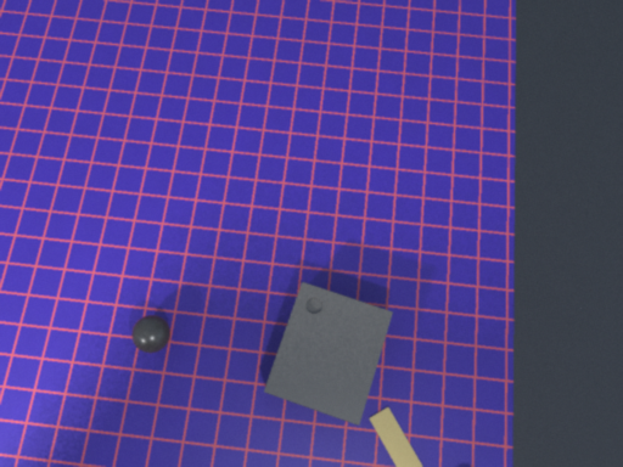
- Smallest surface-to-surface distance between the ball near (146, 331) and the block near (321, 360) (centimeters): 16 centimeters
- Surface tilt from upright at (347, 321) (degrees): 90°
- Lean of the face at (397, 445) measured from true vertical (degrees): 90°
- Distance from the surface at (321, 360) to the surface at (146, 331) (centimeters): 26 centimeters
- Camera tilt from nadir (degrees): 17°
